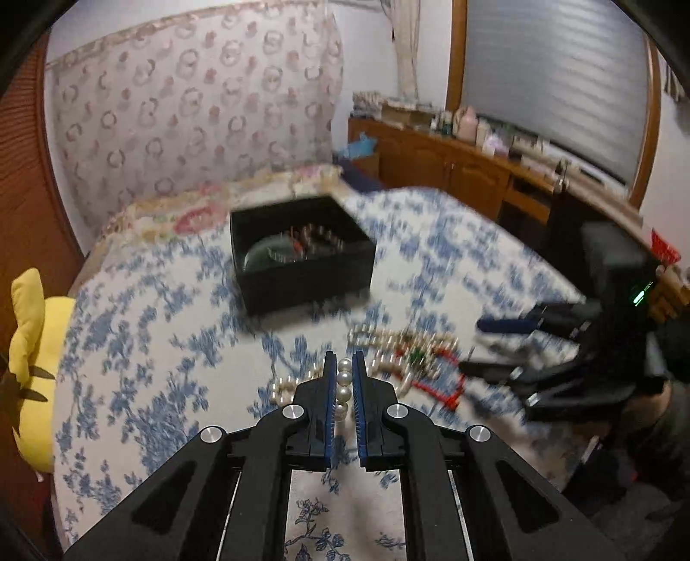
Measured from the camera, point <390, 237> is 14.1 inches away.
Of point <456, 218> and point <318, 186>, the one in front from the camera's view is point <456, 218>.
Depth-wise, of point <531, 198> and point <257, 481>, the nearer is point <257, 481>.
